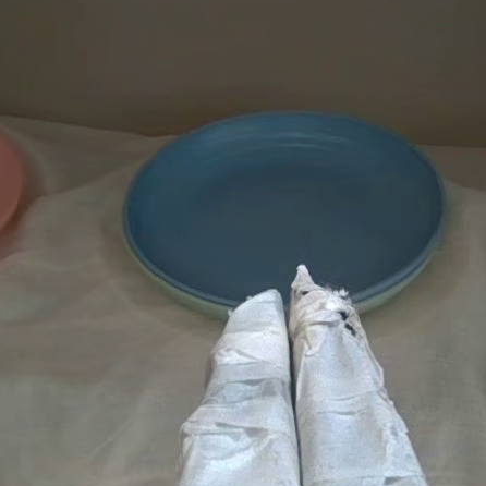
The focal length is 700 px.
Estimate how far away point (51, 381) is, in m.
0.35
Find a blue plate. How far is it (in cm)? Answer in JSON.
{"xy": [287, 189], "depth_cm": 44.8}
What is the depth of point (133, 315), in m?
0.37
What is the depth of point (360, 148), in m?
0.46
